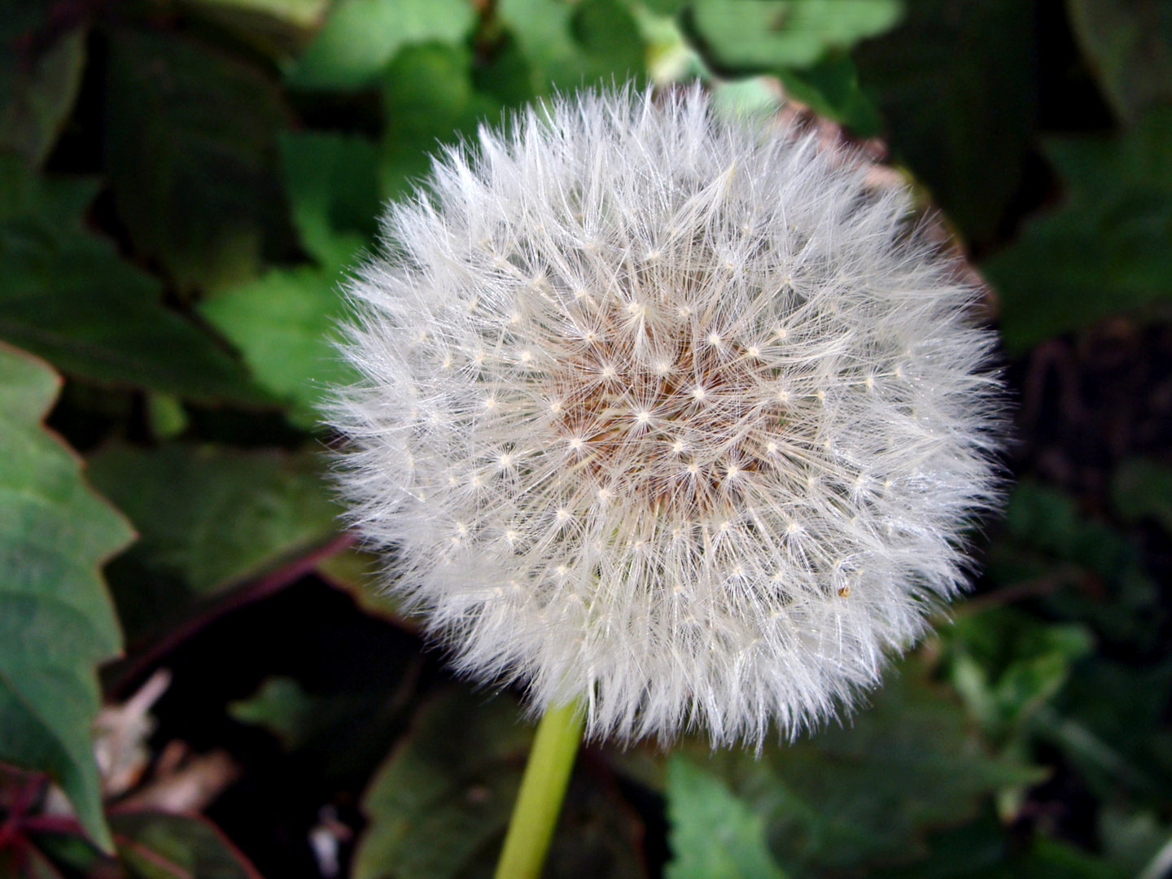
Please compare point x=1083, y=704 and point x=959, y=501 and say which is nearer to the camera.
point x=959, y=501
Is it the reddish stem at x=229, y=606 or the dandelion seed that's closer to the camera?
dandelion seed
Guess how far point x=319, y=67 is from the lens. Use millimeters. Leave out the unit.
112
